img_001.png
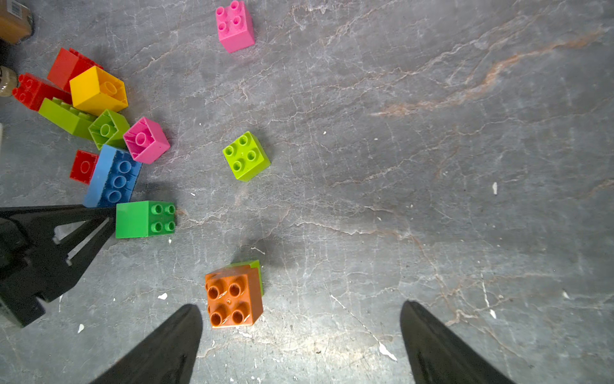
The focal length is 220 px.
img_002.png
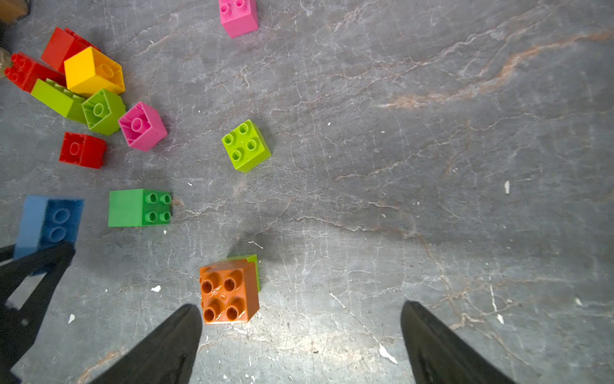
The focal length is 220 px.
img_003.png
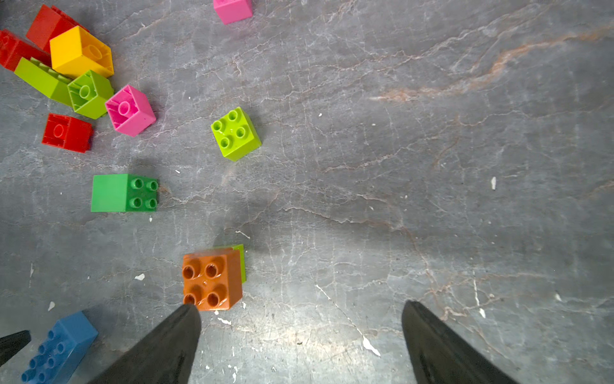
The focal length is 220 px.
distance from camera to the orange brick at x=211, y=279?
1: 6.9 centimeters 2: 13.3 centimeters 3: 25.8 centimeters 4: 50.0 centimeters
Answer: 2
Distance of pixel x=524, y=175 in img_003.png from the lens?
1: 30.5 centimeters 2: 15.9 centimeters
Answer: 2
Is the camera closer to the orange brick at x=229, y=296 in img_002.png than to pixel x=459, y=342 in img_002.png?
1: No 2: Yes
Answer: 1
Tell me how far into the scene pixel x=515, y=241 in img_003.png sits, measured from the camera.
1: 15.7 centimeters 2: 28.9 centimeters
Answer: 1
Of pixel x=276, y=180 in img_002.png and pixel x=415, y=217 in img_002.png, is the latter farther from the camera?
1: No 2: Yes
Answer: 1
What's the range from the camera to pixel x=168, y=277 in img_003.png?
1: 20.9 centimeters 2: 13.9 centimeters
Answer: 1
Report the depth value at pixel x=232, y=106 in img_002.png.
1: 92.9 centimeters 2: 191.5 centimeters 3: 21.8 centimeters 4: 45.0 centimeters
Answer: 3
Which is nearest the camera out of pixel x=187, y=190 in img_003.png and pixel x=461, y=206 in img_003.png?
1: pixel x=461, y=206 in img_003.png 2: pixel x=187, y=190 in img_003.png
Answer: 1
